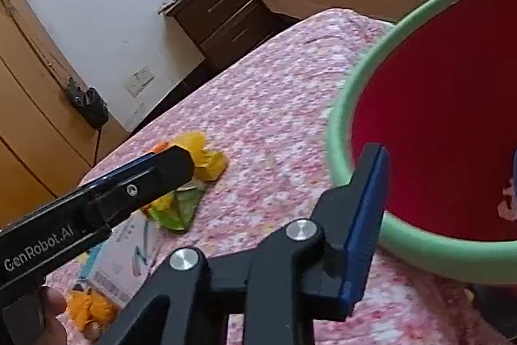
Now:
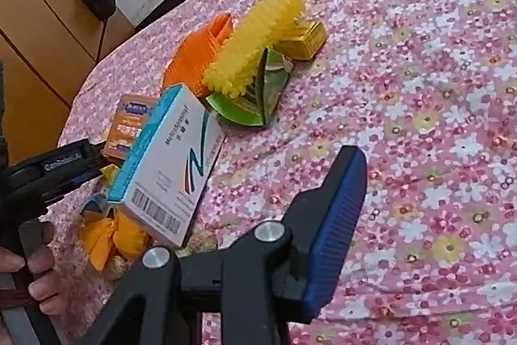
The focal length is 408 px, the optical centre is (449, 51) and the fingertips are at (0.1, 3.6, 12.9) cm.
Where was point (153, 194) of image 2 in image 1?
[109, 276]
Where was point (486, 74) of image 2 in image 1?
[306, 194]
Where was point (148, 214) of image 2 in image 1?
[107, 289]
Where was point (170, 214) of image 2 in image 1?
[123, 291]
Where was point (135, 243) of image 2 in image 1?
[105, 312]
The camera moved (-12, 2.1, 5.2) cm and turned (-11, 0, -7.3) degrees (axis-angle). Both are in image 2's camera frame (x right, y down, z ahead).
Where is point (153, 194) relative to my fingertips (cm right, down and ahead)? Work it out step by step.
In image 1: (109, 276)
Lens distortion: too large to triangulate
Depth: about 16.9 cm
Right of the camera: about -16.2 cm
Down from the camera: about 7.8 cm
Offset = (right, down, depth) - fingertips = (-16.2, 7.8, 16.9) - (0.1, 3.6, 12.9) = (-16.3, 4.2, 4.0) cm
Is that point where the fingertips would close? no
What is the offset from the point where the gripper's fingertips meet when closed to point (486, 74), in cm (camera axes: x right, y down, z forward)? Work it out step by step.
In image 1: (306, 194)
Lens distortion: too large to triangulate
Depth: about 20.3 cm
Right of the camera = (x - centre x) * depth / focal length = (486 - 449) * 20.3 / 408 = 1.8 cm
Down from the camera = (y - centre y) * depth / focal length = (74 - 51) * 20.3 / 408 = 1.1 cm
Offset = (right, down, depth) - fingertips = (1.8, 1.1, 20.3) - (0.1, 3.6, 12.9) = (1.7, -2.5, 7.4) cm
Is that point where the fingertips would close? no
